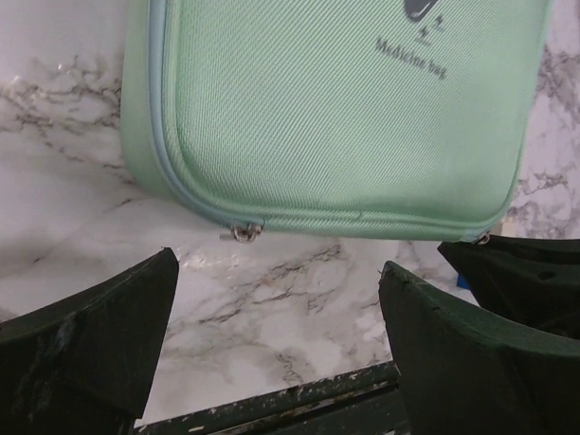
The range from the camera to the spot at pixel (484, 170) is 0.235 meters.
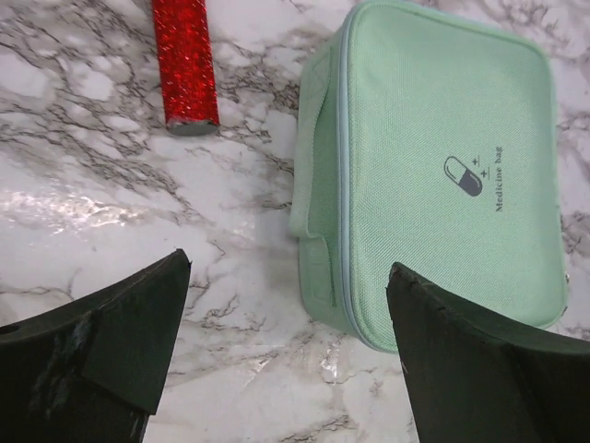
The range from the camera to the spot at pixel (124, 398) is 0.104 meters.
